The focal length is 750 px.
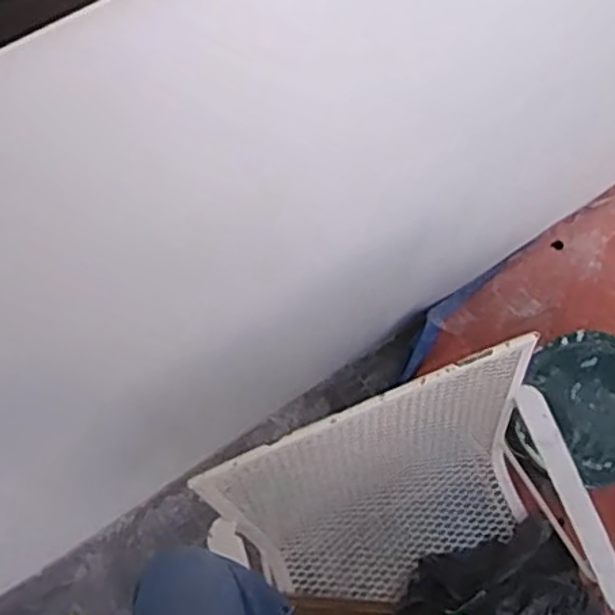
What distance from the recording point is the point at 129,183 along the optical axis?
5.232ft

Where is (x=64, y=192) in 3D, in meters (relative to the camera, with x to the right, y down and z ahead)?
(-0.454, -0.221, 1.526)

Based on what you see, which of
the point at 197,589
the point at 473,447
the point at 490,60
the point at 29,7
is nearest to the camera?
the point at 29,7

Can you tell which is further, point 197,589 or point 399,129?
point 399,129

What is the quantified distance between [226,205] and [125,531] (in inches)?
29.26

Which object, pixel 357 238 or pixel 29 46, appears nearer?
pixel 29 46

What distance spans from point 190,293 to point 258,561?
673 millimetres

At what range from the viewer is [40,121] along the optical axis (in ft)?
4.77

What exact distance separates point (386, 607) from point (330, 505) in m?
0.21

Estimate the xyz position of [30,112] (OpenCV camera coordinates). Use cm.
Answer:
(-48.4, -35.0, 143.7)

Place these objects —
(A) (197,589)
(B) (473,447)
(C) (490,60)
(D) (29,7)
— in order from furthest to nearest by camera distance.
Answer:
(C) (490,60)
(B) (473,447)
(A) (197,589)
(D) (29,7)

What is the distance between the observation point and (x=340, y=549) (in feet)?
4.49

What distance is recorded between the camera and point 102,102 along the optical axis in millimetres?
1519

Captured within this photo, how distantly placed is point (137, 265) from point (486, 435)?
80.8cm

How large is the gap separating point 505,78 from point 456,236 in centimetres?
37.0

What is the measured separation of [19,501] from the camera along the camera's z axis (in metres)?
1.63

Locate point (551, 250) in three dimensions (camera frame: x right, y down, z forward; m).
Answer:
(0.604, -0.141, 1.793)

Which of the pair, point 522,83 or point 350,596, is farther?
point 522,83

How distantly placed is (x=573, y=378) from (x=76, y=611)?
1152mm

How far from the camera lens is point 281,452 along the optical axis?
111.0 cm

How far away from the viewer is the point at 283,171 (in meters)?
1.71

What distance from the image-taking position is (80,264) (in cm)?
157.2

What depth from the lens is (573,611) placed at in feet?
4.29
